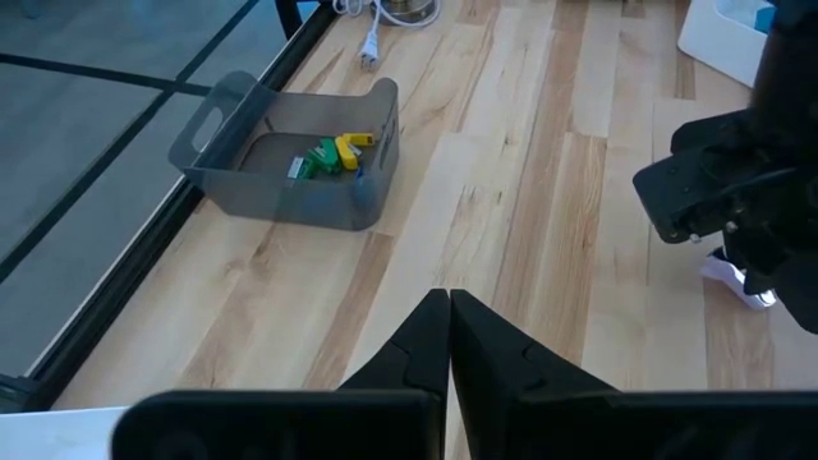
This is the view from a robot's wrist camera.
### real length of the grey bin?
0.212 meters

